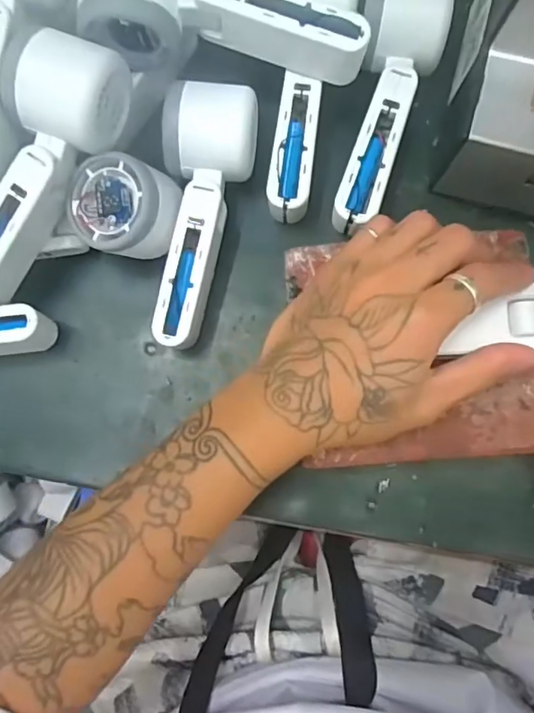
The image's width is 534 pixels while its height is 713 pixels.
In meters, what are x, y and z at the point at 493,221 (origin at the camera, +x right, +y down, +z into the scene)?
(0.153, -0.091, 0.364)

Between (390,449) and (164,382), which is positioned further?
(164,382)

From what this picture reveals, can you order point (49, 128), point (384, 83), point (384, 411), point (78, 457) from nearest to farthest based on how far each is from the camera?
point (384, 411) → point (49, 128) → point (384, 83) → point (78, 457)

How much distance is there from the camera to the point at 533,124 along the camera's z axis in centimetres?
28.9

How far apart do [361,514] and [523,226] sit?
218 mm

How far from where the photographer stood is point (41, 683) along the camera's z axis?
10.64 inches

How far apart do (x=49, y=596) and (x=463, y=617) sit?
0.354 m

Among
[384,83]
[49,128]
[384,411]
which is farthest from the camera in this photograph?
[384,83]

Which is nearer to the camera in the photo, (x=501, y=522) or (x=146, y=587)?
(x=146, y=587)

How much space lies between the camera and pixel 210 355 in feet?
1.193

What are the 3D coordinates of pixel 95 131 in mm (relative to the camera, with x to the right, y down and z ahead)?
(-97, -126, 300)

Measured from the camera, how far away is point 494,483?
1.146ft

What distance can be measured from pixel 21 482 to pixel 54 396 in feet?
1.456

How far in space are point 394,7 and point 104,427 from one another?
322mm

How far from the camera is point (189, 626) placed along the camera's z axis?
0.492 metres

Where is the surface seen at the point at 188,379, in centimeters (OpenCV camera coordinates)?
(-5.2, 1.5, 36.3)

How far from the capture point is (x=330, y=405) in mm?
269

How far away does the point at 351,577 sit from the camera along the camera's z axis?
512mm

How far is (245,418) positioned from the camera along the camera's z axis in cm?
28.1

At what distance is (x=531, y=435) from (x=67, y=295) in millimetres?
296

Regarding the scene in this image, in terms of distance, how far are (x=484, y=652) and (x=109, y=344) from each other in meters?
0.394

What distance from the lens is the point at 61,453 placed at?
0.364 meters

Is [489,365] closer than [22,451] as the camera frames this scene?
Yes
